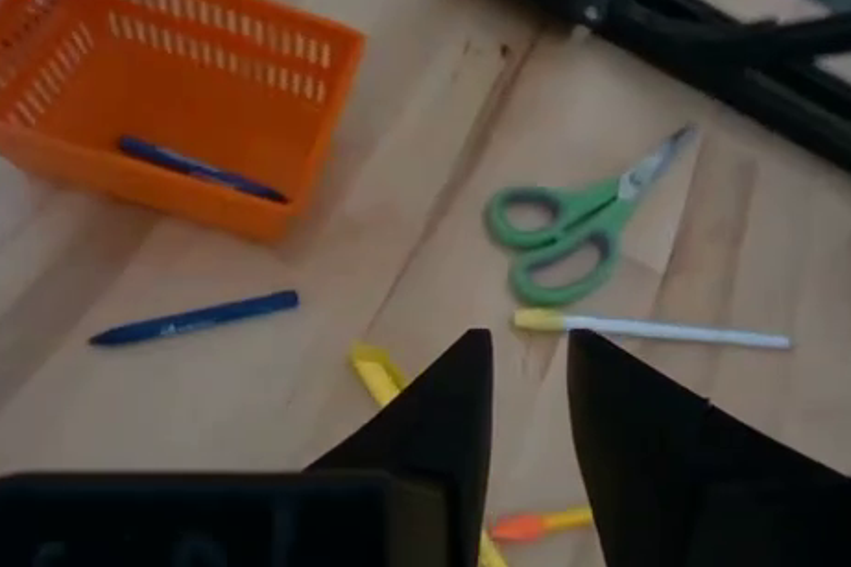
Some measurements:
- How far is the yellow pencil at pixel x=375, y=370 from where the fingertips are?
[A] 0.183 metres
[B] 0.639 metres
[C] 0.342 metres
[D] 0.098 metres
- [A] 0.183 metres
